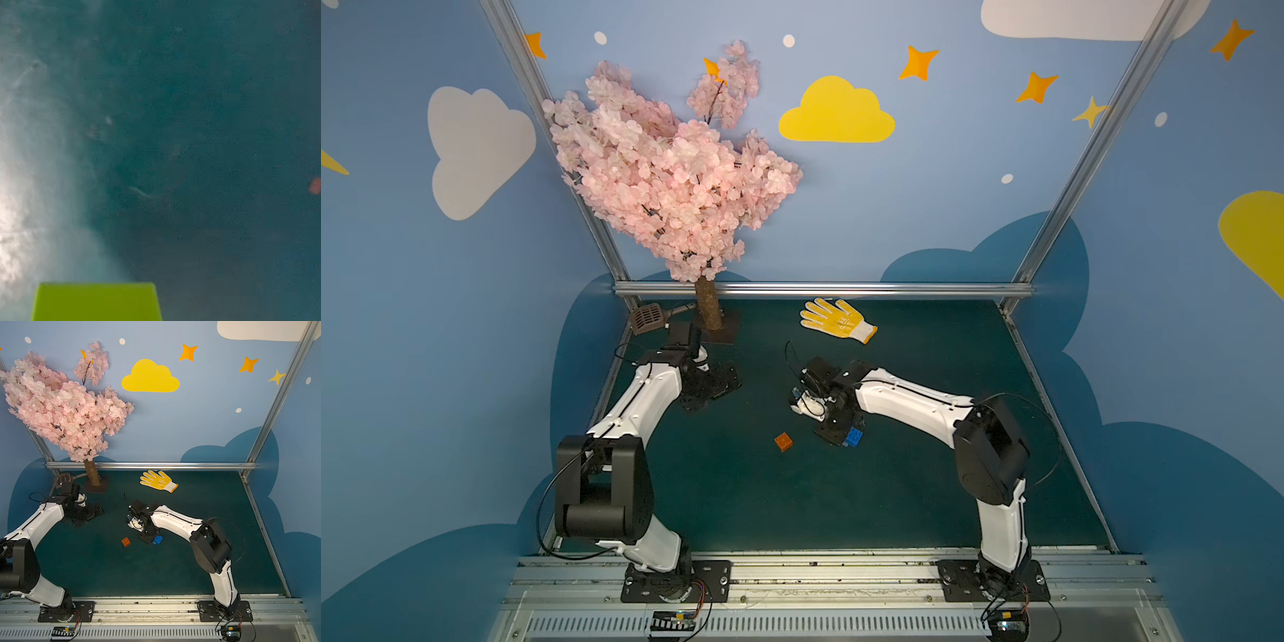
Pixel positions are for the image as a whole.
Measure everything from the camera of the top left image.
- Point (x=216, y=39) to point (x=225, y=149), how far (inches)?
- approx 1.4 inches
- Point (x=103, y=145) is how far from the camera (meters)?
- I'd estimate 0.121 meters.
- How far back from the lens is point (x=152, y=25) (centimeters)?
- Approximately 11.5 centimeters.
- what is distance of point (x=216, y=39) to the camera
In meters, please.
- 0.121 meters, roughly.
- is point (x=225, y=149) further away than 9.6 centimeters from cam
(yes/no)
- yes
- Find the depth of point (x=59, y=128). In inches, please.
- Estimated at 4.6 inches.
